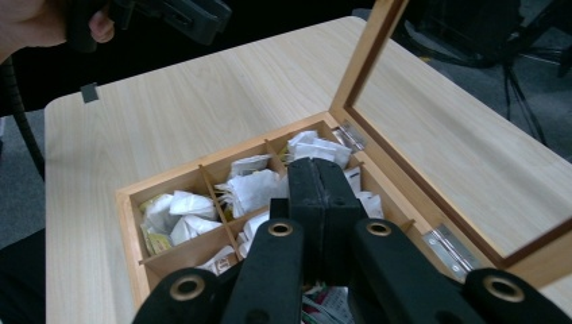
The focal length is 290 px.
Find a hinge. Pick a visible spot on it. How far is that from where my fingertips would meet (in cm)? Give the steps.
Where the fingertips would meet: pixel (308, 178), depth ≈ 11.2 cm
Hinge: pixel (462, 262), depth ≈ 22.2 cm
Ahead = object depth - fingertip depth = 22.2 - 11.2 = 11.0 cm
Right of the fingertips ≈ 12.6 cm
Down from the fingertips ≈ 7.0 cm
Total distance = √(ahead² + right² + down²) = √(11.0² + 12.6² + 7.0²) = 18.1 cm
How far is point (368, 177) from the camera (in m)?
0.28
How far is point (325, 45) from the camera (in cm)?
54.8
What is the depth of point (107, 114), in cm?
43.9
